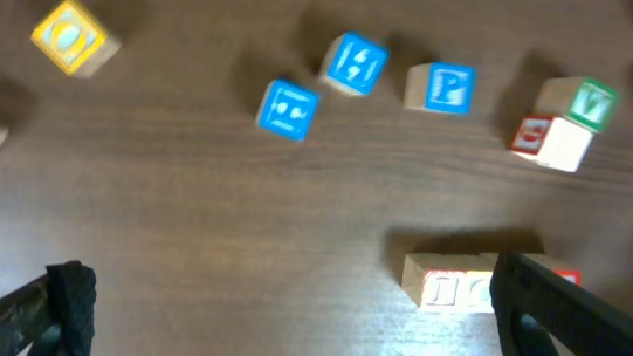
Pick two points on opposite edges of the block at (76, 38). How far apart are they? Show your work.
True size ≈ 3.3 cm
Edges: (55, 61), (95, 20)
Size in the image = √((95 − 55)² + (61 − 20)²) = 57 px
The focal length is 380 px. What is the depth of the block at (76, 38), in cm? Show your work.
Distance from the camera = focal length × true size / size in the image = 380 × 3.3 / 57 = 22.0 cm
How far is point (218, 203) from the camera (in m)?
0.269
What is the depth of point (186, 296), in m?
0.274
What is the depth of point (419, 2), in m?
0.269
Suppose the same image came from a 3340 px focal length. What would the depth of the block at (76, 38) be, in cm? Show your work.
Distance from the camera = focal length × true size / size in the image = 3340 × 3.3 / 57 = 193.4 cm
